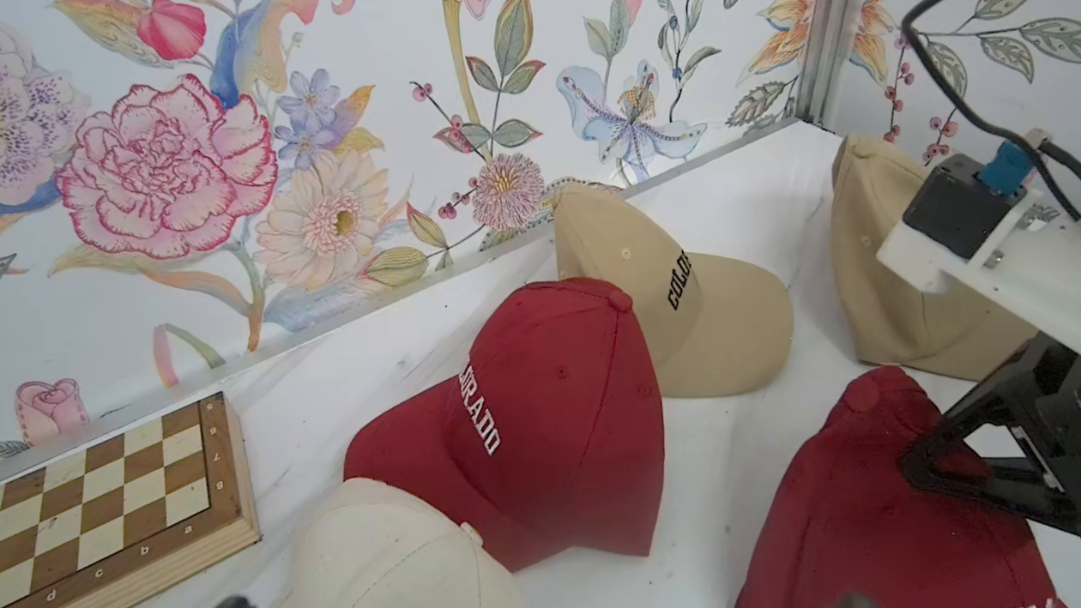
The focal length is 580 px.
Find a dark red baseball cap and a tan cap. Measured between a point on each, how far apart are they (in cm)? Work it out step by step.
Dark red baseball cap: pixel (946, 564), depth: about 25.2 cm
Tan cap: pixel (712, 307), depth: about 48.9 cm
Offset across the image: about 11.0 cm
Depth offset = 48.9 - 25.2 = 23.7 cm
Distance = sqrt(offset across the image^2 + depth offset^2) = sqrt(11.0^2 + 23.7^2) = 26.1 cm
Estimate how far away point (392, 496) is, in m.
0.313
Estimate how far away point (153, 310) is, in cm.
48.9
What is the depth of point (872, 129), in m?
0.775
